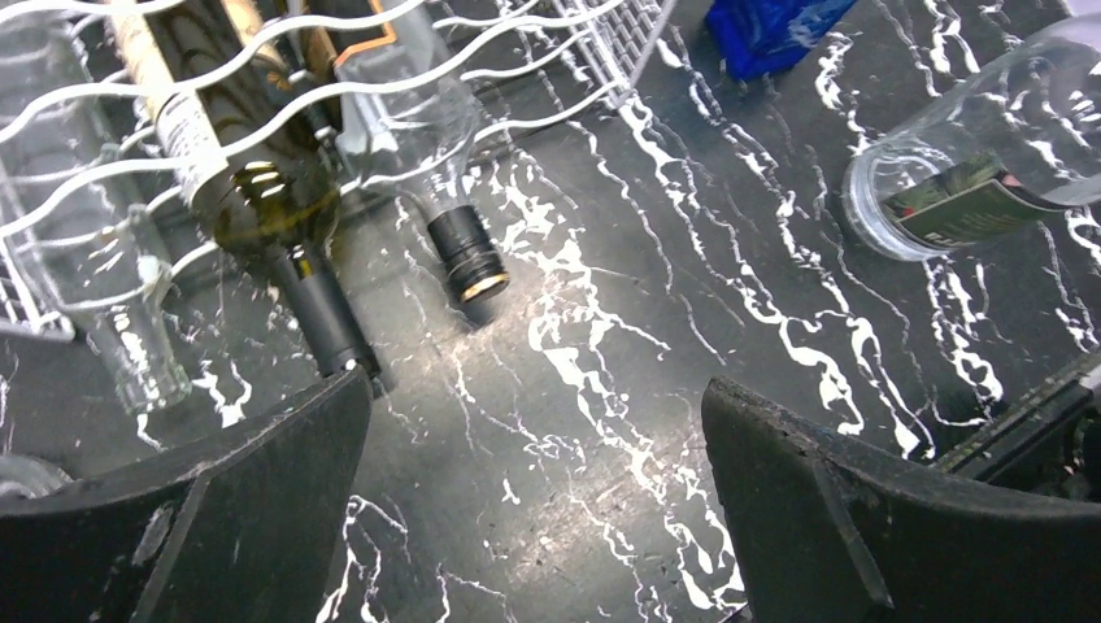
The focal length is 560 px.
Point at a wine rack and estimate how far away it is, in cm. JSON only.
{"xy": [597, 29], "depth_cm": 37.9}
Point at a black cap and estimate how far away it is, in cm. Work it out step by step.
Pixel: (471, 260)
Edges: (451, 211), (485, 298)
Size in pixels = sqrt((485 - 451)^2 + (298 - 211)^2) = 93 px
Physical size: about 4.9 cm
Distance from the camera = focal length * physical size / size in pixels = 560 * 4.9 / 93 = 29.5 cm
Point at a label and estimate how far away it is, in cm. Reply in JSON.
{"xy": [965, 207], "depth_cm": 31.9}
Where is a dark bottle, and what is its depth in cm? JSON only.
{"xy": [261, 195], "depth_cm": 28.0}
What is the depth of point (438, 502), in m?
0.326
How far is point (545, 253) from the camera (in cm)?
36.3
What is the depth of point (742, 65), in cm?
39.8
